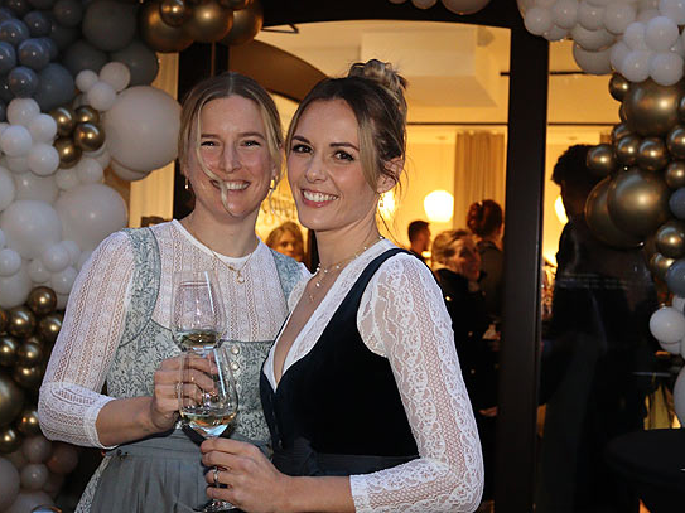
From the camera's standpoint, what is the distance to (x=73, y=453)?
4.03 meters

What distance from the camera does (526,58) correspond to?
437cm

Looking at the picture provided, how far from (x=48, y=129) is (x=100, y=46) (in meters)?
0.48

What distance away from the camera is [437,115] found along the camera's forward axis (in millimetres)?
5532

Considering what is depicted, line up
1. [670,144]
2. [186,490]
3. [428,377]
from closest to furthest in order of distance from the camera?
[428,377], [186,490], [670,144]

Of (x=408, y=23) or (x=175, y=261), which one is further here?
(x=408, y=23)

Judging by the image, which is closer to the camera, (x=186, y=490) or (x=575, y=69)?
(x=186, y=490)

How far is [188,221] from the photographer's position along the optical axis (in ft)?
7.60

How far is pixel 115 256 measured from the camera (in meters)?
2.09

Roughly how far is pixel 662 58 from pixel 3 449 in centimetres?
289

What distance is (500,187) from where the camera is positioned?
459 cm

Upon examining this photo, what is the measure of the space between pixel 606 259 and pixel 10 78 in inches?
101

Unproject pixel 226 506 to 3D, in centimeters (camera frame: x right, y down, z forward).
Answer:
(-18, 39, 152)

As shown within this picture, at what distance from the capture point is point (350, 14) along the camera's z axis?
4.60m

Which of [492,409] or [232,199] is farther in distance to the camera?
[492,409]

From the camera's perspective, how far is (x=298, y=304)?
185 cm

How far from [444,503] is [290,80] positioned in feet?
12.6

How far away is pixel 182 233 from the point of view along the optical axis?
2.25 meters

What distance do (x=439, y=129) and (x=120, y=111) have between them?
86.9 inches

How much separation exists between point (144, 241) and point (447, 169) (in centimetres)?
385

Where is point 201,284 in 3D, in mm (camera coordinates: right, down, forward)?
(-227, 45, 1584)

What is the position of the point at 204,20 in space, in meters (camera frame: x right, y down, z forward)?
(-0.56, -0.96, 4.02)

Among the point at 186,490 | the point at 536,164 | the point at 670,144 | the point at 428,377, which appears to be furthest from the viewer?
the point at 536,164
